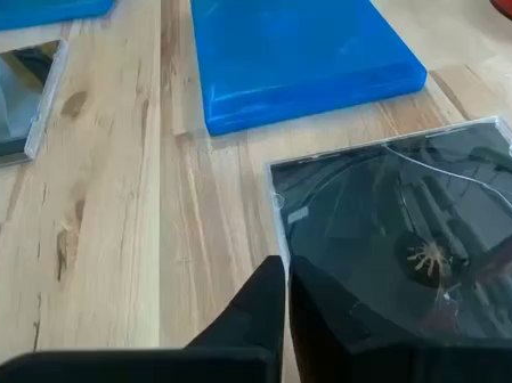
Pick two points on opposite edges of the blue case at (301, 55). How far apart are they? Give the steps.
True size ~ 13.3 cm
Edges: (200, 68), (403, 43)
Size in pixels = sqrt((403 - 200)**2 + (68 - 43)**2) = 205 px
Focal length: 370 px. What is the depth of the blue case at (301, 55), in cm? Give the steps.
Depth = focal length * true size / size in pixels = 370 * 13.3 / 205 = 24.0 cm
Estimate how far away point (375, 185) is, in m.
0.18
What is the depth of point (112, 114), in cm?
25.5
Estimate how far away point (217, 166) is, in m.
0.21
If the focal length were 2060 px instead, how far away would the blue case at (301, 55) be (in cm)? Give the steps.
Depth = focal length * true size / size in pixels = 2060 * 13.3 / 205 = 133.6 cm
